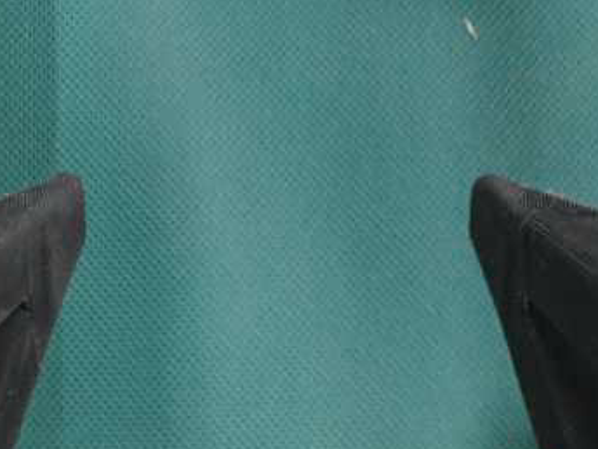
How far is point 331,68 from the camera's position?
0.764 feet

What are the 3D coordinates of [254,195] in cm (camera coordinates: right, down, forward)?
(-0.9, -0.6, 23.1)

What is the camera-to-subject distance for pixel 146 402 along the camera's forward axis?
0.747ft

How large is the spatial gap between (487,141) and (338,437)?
6.9 cm

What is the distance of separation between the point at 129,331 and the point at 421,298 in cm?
6.1

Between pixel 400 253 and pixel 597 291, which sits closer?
pixel 597 291

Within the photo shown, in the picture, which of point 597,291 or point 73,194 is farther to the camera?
point 73,194

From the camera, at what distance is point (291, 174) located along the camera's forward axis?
0.759 ft

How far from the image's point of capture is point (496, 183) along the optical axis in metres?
0.15

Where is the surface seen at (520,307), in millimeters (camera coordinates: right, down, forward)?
(29, 11, 145)

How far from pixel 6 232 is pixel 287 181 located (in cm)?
10.5

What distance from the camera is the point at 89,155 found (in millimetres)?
228

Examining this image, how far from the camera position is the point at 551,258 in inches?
5.10

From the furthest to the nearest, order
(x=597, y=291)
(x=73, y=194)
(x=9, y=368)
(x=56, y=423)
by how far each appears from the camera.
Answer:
(x=56, y=423) → (x=73, y=194) → (x=9, y=368) → (x=597, y=291)

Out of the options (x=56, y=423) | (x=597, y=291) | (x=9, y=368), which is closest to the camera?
(x=597, y=291)

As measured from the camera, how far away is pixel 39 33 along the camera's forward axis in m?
0.23

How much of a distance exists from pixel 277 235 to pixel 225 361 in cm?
2.8

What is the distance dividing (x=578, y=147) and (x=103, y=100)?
0.10 meters

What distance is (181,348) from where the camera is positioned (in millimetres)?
228

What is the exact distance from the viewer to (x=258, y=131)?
0.23 m

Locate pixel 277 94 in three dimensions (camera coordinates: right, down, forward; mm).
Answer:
(-5, -27, 232)

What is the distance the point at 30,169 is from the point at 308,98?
0.197 ft

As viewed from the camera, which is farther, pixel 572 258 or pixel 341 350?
pixel 341 350
